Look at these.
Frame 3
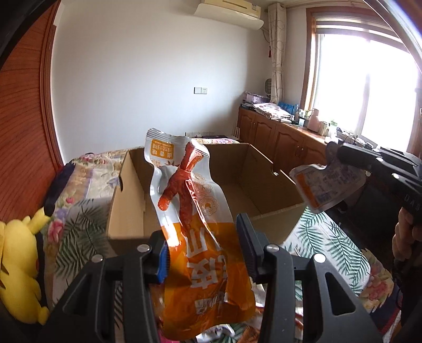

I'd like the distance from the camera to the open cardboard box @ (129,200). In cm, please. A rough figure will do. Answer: 26
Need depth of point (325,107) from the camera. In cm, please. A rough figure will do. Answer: 141
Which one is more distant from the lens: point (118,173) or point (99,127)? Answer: point (99,127)
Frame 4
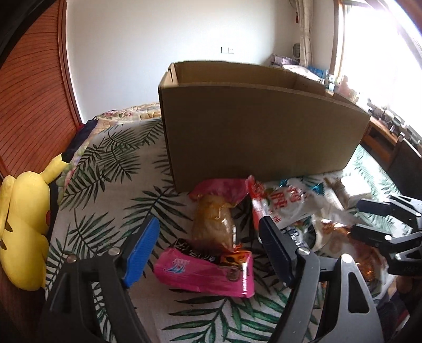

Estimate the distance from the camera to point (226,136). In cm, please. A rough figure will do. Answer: 14
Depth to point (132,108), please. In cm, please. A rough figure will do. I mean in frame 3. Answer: 164
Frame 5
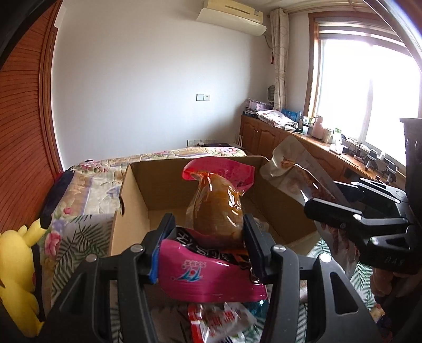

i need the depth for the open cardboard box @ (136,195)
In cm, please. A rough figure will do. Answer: 29
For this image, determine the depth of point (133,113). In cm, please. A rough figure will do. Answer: 163
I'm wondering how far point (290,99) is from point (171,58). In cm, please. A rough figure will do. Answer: 153
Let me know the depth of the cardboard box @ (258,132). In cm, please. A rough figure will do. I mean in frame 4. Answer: 15
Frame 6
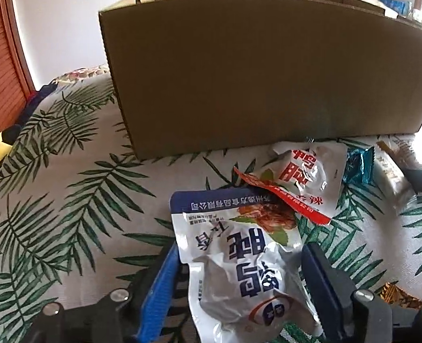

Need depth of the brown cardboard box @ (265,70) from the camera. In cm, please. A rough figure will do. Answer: 15
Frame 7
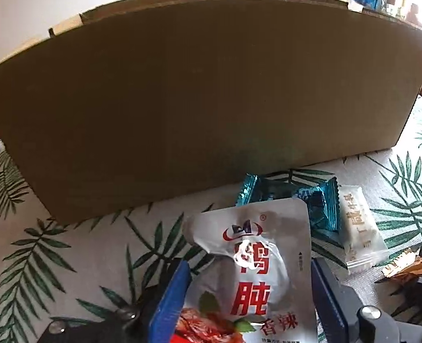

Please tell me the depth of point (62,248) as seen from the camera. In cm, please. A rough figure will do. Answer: 15
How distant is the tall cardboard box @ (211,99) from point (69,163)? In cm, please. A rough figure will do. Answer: 9
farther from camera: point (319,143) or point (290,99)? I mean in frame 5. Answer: point (290,99)
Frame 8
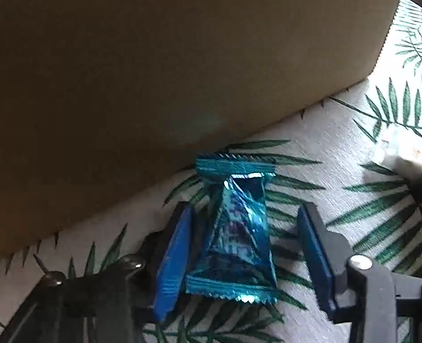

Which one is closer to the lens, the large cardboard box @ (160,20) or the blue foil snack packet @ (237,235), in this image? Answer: large cardboard box
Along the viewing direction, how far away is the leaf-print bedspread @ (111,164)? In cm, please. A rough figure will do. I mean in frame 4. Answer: 23
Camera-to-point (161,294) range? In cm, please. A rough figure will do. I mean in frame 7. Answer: 9
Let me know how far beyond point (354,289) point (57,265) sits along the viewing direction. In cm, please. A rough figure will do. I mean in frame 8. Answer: 6
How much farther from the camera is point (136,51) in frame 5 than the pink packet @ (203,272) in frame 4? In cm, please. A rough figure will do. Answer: 116
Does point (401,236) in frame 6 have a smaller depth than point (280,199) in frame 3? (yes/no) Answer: yes
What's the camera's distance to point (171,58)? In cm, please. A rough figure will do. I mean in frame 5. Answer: 146
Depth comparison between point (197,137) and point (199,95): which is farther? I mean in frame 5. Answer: point (197,137)
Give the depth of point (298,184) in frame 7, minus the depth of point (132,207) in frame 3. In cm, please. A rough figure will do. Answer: -10
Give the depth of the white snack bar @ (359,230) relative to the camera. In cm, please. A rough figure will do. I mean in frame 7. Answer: 13
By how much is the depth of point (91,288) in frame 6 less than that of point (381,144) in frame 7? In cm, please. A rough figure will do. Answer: 6
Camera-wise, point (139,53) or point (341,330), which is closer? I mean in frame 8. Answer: point (139,53)
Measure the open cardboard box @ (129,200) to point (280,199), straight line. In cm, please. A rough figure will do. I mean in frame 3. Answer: 29
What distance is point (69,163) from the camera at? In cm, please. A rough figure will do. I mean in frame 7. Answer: 13
